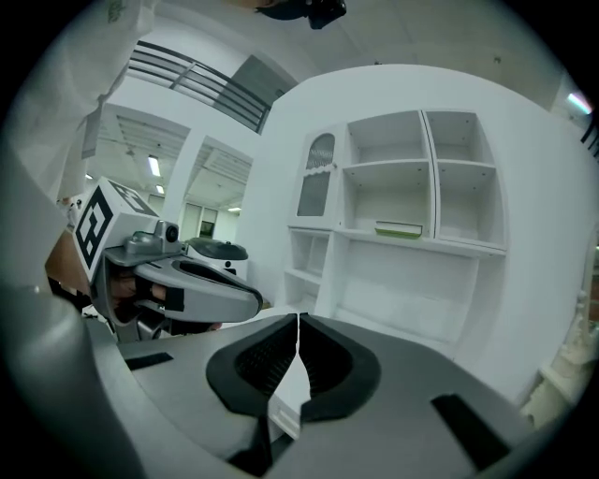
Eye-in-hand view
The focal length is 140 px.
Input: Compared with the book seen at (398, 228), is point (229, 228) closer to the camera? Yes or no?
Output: no
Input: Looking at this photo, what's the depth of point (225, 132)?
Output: 64.6 inches
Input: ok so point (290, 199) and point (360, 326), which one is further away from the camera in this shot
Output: point (290, 199)
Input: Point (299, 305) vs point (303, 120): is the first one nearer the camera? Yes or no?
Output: yes
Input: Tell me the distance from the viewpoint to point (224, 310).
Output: 4.0 inches
